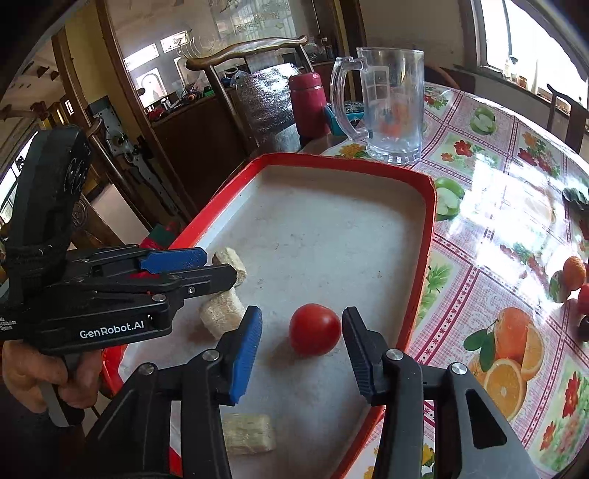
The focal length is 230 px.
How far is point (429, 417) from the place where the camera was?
0.095m

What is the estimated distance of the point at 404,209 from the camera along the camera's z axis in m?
0.198

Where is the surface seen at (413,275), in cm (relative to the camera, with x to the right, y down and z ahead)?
(8.2, 1.6, 14.9)

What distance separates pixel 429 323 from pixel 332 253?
0.312ft

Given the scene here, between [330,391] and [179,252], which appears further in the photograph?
[179,252]

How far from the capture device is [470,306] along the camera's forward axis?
132 mm

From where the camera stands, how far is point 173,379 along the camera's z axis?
64mm

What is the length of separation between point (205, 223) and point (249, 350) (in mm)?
167

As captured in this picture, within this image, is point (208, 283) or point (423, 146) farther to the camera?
point (423, 146)

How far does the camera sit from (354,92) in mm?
1432

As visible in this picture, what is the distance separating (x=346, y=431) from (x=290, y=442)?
0.035 meters

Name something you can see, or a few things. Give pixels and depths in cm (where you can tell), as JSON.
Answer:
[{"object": "red-rimmed tray", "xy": [427, 258], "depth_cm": 13.2}, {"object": "clear glass mug", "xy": [390, 110]}, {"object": "table", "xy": [489, 206], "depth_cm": 18.3}]

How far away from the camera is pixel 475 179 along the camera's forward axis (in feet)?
0.696

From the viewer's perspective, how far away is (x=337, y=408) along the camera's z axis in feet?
0.369

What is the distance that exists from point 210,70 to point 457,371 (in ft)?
2.346

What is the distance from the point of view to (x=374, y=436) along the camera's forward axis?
9.7cm

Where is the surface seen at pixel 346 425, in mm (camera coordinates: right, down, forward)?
(27, 102, 104)

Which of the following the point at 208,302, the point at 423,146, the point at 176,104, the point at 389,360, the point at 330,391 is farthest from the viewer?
the point at 176,104
